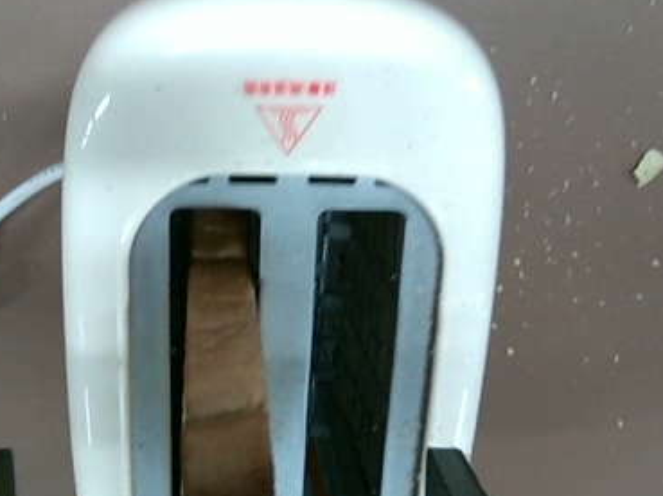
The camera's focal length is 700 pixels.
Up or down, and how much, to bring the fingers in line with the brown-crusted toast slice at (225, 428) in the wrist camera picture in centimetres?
1.5 centimeters up
